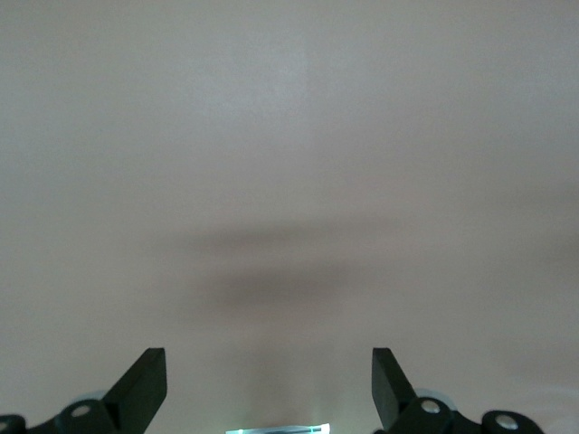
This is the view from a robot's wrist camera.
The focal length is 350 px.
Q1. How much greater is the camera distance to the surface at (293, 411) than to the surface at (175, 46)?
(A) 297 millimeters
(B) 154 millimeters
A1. (B) 154 millimeters

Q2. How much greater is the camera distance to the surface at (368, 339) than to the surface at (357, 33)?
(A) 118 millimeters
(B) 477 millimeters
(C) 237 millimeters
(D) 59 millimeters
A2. (A) 118 millimeters

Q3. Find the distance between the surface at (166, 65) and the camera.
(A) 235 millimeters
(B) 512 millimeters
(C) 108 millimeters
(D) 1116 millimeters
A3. (B) 512 millimeters

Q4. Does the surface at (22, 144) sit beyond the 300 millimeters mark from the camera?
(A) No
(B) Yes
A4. (B) Yes

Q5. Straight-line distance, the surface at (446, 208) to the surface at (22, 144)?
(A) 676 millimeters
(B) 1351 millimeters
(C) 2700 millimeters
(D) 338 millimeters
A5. (A) 676 millimeters

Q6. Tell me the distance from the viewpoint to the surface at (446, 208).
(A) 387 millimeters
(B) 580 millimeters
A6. (B) 580 millimeters

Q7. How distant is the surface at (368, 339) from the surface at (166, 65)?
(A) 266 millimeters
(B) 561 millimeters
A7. (B) 561 millimeters

